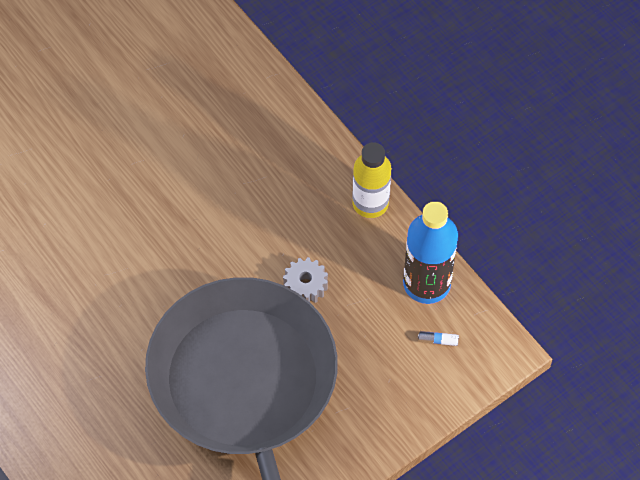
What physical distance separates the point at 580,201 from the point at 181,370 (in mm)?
1362

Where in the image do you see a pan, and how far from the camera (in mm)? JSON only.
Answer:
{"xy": [242, 367], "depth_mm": 2496}

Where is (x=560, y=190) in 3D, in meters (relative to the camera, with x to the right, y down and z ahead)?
(0.448, -0.092, 3.672)

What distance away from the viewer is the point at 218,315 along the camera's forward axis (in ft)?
8.297

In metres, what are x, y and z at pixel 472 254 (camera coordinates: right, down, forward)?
(0.279, 0.027, 3.611)

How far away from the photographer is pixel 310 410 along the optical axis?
245.6cm

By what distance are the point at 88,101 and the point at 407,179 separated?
1.114 m

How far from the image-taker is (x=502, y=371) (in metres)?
2.499

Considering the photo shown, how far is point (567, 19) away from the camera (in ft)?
12.617

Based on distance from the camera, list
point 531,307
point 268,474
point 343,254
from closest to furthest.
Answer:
1. point 268,474
2. point 343,254
3. point 531,307

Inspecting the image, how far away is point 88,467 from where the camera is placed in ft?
7.999

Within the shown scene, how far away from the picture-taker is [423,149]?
371.1cm

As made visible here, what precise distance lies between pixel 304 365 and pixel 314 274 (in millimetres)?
122

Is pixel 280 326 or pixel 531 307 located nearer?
pixel 280 326

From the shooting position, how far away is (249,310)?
253.2cm

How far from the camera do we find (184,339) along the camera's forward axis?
2.513 metres

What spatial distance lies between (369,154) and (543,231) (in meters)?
1.198

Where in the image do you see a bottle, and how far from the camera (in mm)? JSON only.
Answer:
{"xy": [371, 181], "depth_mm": 2514}
